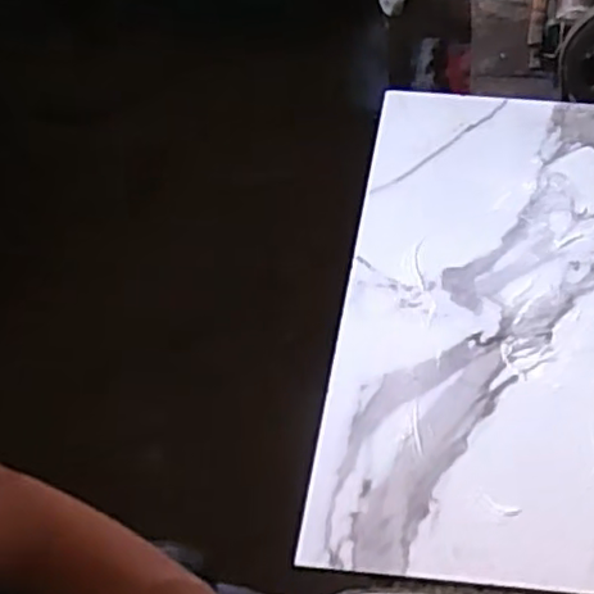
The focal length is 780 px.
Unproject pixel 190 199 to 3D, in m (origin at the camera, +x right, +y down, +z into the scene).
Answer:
(-0.243, -0.240, 1.924)

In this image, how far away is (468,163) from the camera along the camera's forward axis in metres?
0.795

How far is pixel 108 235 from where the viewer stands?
6.233 ft

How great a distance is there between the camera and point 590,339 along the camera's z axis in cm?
68.0

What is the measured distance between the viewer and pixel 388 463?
2.178 feet

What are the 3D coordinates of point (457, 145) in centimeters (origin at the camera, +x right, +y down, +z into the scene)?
(17.1, -16.2, 80.6)

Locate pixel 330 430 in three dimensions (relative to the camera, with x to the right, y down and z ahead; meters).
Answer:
(0.032, 0.110, 0.687)

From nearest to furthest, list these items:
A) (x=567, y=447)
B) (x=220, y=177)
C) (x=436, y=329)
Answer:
(x=567, y=447)
(x=436, y=329)
(x=220, y=177)

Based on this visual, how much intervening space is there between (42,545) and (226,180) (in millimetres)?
1611

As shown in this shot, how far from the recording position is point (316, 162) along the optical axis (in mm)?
1897

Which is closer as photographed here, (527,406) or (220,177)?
(527,406)

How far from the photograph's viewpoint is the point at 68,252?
1.881 metres

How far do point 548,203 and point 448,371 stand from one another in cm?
20.9

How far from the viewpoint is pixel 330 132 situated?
192.6 centimetres

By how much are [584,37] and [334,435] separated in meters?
0.537

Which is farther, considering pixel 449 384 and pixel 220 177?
pixel 220 177

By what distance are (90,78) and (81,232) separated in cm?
38.4

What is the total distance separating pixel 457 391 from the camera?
0.681m

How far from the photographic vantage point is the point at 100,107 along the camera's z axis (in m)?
1.980

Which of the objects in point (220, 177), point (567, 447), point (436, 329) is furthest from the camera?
point (220, 177)

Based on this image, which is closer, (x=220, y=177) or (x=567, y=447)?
(x=567, y=447)

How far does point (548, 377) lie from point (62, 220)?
148.2 centimetres

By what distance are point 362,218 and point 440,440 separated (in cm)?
24.0
